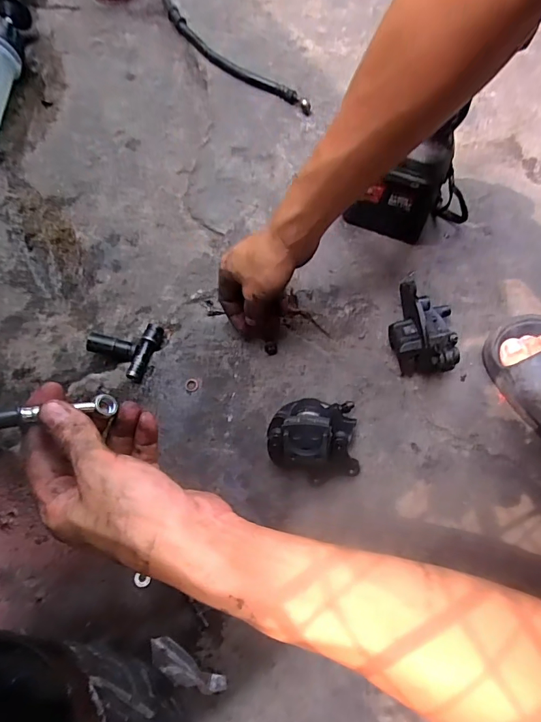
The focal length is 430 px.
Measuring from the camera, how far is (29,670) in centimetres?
13.8

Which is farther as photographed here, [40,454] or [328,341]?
[328,341]

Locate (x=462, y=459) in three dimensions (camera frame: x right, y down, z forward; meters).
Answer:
(0.230, 0.120, 0.494)

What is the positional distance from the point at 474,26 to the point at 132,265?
452 mm

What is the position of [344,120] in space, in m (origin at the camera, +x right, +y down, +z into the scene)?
(0.055, -0.170, 0.347)

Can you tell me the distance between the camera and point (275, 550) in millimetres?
234

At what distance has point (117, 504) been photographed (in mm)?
221

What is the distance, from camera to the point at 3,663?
5.41 inches

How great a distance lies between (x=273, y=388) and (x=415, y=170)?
0.922ft

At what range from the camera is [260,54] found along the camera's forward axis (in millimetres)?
711

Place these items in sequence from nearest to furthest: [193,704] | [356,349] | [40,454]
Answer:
1. [40,454]
2. [193,704]
3. [356,349]

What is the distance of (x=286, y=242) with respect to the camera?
0.427m

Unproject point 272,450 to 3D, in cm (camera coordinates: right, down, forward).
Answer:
(0.3, 10.1, 46.7)

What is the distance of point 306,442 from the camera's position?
45.1 cm

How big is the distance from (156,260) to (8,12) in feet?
1.330

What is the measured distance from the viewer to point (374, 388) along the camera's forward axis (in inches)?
20.72

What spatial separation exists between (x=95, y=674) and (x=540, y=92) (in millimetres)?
840

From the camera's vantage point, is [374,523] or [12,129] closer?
[374,523]

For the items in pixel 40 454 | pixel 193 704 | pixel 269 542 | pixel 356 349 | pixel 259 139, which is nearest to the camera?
pixel 269 542

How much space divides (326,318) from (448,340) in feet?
0.509

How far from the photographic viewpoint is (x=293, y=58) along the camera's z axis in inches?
27.91

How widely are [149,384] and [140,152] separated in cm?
33.4

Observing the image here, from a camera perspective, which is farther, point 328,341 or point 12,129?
point 12,129
